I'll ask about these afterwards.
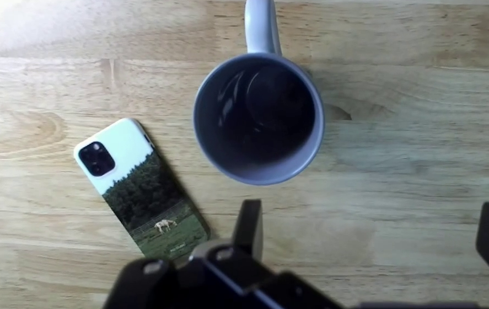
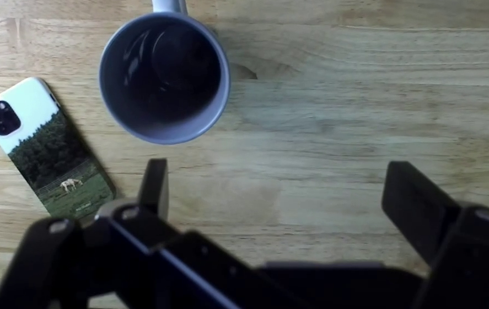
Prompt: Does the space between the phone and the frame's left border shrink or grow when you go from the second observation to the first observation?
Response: Grow

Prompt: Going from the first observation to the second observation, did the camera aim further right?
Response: Yes

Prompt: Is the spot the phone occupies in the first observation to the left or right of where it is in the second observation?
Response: Right

